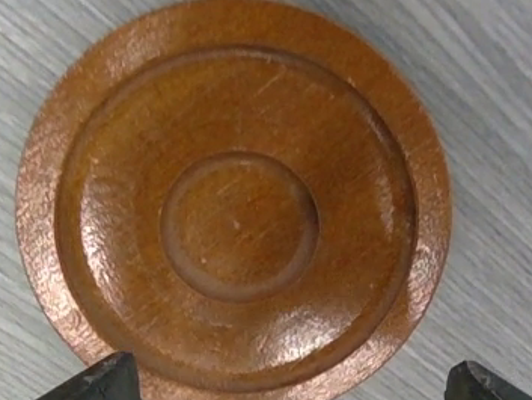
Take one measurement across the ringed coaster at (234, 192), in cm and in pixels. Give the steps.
True span ≈ 10.9 cm
Opposite edges: (17, 209), (449, 209)
Span in the image = 449 - 17 = 432 px
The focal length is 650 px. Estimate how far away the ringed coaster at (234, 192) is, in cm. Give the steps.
Depth = focal length * true span / span in the image = 650 * 10.9 / 432 = 16.4 cm
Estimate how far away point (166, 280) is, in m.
0.17
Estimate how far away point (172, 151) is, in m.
0.16
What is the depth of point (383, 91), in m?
0.16
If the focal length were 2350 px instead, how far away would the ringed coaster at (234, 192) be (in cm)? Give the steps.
Depth = focal length * true span / span in the image = 2350 * 10.9 / 432 = 59.3 cm
